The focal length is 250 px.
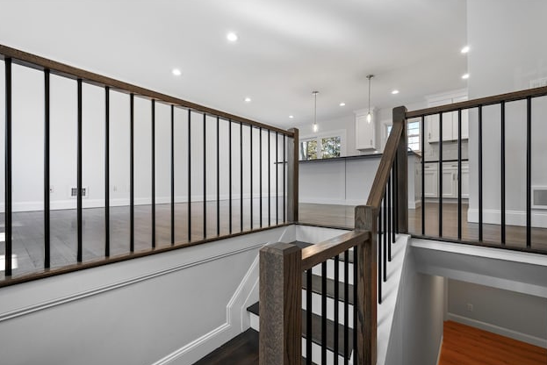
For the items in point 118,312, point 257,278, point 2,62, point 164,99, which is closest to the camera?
point 118,312

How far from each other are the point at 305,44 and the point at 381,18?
0.98m

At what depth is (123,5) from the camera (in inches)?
107

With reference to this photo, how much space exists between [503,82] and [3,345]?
3.89m

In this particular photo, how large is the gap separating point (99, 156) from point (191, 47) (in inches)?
104

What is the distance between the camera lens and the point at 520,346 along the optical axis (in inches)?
148

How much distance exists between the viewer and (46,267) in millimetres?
1107

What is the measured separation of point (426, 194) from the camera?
17.7ft

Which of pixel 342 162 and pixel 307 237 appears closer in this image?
pixel 307 237

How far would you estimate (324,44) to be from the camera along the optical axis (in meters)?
3.50

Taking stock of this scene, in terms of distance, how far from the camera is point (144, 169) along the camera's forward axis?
5.28 meters

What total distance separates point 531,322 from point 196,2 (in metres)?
6.33

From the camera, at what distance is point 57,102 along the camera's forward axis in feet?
14.0

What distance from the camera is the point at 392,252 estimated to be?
5.95 feet

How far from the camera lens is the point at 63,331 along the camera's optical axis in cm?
114

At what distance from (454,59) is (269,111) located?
4.04 metres

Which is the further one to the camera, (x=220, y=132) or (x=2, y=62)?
(x=220, y=132)

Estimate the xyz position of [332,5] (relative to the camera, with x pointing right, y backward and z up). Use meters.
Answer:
(0.64, -2.76, 1.94)

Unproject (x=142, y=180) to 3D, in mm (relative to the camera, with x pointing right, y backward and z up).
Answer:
(-2742, -5304, 47)

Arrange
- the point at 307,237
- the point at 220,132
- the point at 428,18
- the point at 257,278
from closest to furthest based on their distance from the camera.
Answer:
the point at 257,278 < the point at 307,237 < the point at 428,18 < the point at 220,132

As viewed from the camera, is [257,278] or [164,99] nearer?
[164,99]

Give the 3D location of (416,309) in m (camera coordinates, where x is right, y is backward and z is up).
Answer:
(1.22, -2.13, -1.08)

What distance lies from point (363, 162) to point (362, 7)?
90.4 inches
